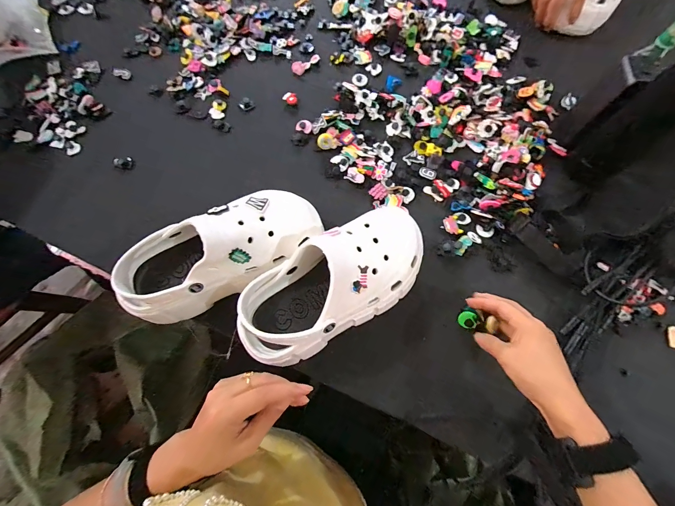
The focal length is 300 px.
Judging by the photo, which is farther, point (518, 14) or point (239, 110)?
point (518, 14)

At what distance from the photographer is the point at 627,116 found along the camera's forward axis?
434 mm

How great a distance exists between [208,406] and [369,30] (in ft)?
2.110

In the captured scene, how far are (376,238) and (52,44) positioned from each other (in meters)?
0.685

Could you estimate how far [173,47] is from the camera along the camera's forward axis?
0.543 metres

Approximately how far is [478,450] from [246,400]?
689 millimetres

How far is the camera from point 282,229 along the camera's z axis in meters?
0.365

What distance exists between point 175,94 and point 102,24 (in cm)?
23.9

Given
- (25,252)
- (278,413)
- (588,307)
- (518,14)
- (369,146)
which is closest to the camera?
(278,413)

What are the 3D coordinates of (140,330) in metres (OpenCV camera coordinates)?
(-0.484, 0.191, 0.740)

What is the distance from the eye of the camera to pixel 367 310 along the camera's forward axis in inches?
13.99

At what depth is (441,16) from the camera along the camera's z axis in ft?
1.850

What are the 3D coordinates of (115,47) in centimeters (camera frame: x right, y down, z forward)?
(-40.3, -37.3, 54.4)

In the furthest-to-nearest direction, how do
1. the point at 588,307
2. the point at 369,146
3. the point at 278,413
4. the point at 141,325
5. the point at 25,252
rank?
1. the point at 141,325
2. the point at 25,252
3. the point at 369,146
4. the point at 588,307
5. the point at 278,413

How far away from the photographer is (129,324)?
735mm

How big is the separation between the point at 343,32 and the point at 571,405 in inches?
25.72

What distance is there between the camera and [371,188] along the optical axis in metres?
0.464

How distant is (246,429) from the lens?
10.75 inches

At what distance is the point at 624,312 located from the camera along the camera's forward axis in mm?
409

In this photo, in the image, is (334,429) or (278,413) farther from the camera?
(334,429)

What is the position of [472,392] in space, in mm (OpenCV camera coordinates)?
(327, 338, 743)

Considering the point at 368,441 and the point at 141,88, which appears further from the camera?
the point at 368,441

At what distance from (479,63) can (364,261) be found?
453mm
